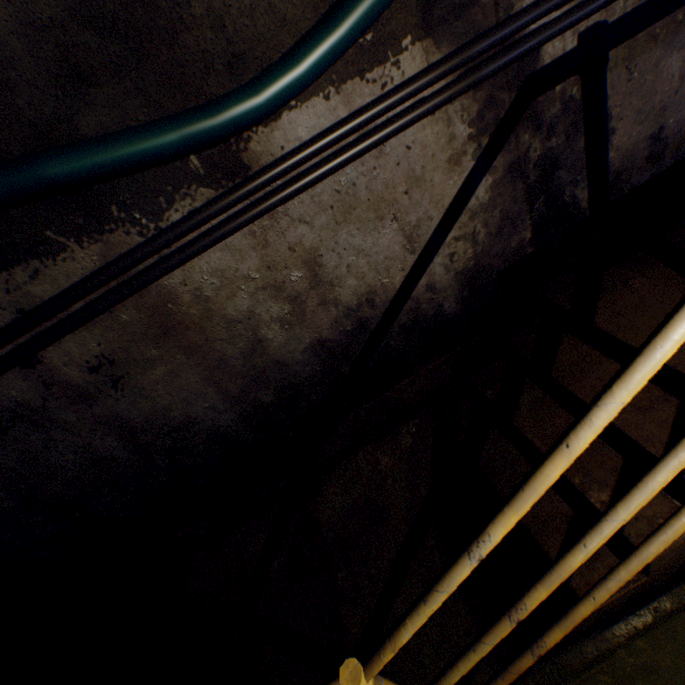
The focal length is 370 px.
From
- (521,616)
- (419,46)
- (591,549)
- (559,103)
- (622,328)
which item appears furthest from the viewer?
(559,103)

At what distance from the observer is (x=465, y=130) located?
5.82 ft

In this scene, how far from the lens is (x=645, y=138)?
211 cm

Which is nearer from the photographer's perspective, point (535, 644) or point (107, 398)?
point (535, 644)

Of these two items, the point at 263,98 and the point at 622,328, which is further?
the point at 622,328

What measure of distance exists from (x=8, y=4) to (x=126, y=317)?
1112mm

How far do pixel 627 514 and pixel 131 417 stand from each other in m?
2.15

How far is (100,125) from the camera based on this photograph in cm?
134

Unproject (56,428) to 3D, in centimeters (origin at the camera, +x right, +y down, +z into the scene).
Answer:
(-148, 44, 193)

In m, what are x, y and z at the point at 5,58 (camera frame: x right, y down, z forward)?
(-1.08, -0.91, 1.17)

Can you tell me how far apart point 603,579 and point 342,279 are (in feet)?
5.26

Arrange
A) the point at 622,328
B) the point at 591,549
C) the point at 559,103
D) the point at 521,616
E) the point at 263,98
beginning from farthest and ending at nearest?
1. the point at 559,103
2. the point at 622,328
3. the point at 263,98
4. the point at 521,616
5. the point at 591,549

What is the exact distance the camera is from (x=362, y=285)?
2.04m

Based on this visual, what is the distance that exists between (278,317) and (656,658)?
88.5 inches

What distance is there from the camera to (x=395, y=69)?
60.9 inches

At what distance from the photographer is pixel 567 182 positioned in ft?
6.89

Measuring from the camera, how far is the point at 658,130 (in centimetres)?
211

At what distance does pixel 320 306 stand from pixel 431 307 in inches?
27.5

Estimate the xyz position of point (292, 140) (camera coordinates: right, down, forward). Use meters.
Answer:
(-0.22, -0.86, 1.57)

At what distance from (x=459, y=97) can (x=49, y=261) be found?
6.29 ft

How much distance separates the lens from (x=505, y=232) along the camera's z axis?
2147mm

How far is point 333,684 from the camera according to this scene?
3.31ft

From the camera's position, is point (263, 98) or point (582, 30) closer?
point (263, 98)
